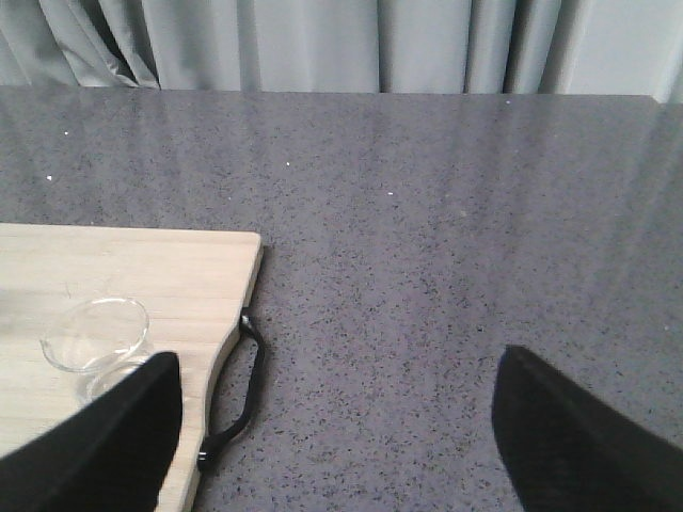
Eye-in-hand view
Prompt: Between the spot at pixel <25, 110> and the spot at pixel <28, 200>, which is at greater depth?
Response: The spot at pixel <25, 110>.

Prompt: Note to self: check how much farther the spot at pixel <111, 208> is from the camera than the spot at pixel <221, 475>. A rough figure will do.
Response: 0.20 m.

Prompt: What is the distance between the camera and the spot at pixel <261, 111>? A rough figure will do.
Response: 0.65 m.

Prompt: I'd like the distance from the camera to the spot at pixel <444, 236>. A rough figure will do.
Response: 0.45 m.

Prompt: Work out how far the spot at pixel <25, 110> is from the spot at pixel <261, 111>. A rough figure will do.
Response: 0.29 m.

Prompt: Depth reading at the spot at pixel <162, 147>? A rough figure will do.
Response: 0.57 m.

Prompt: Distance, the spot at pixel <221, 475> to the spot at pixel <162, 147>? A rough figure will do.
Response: 0.39 m.

